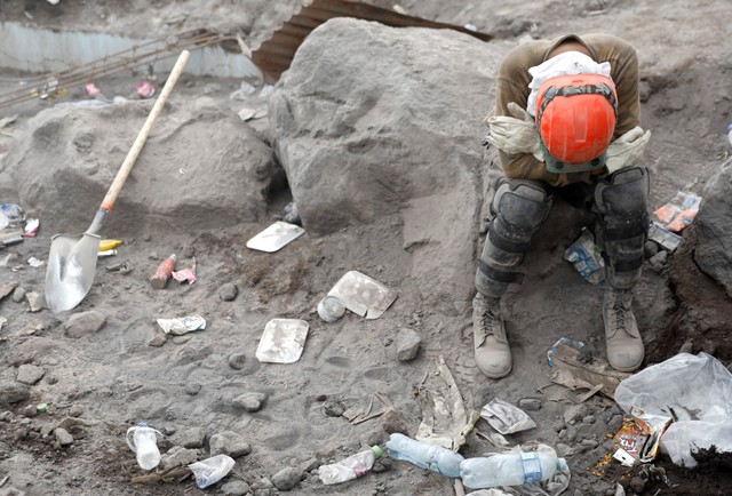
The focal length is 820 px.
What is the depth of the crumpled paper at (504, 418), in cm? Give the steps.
Edge pixels: (491, 399), (531, 429)
True size ≈ 21.0 cm
Size in pixels = √((531 − 491)² + (429 − 399)²) = 50 px
Depth = focal length × true size / size in pixels = 820 × 21.0 / 50 = 344.4 cm
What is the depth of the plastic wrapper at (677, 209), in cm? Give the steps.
Edge pixels: (662, 227), (700, 196)
True size ≈ 25.1 cm
Size in pixels = √((700 − 662)² + (227 − 196)²) = 49 px
Depth = focal length × true size / size in pixels = 820 × 25.1 / 49 = 420.0 cm
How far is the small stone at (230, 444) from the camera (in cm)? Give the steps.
Edge pixels: (208, 441), (251, 447)
True size ≈ 17.8 cm
Size in pixels = √((251 − 208)² + (447 − 441)²) = 43 px
Depth = focal length × true size / size in pixels = 820 × 17.8 / 43 = 339.4 cm
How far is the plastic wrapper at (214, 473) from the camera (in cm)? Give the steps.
Edge pixels: (194, 478), (235, 460)
True size ≈ 17.7 cm
Size in pixels = √((235 − 194)² + (478 − 460)²) = 45 px
Depth = focal length × true size / size in pixels = 820 × 17.7 / 45 = 322.5 cm
